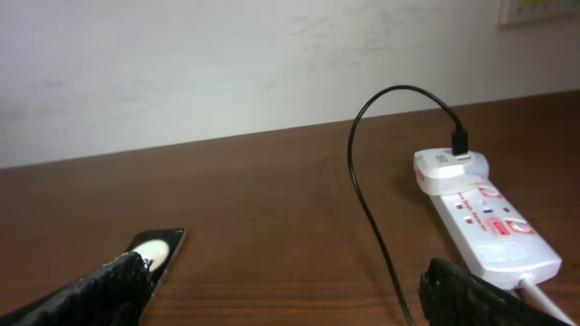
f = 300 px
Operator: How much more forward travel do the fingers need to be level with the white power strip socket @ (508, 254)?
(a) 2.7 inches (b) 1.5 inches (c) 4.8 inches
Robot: c
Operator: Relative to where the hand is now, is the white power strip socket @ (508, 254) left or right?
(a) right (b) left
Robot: a
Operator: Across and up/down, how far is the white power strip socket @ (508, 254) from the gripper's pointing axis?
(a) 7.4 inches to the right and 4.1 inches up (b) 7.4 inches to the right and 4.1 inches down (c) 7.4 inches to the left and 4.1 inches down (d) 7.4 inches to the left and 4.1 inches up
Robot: b
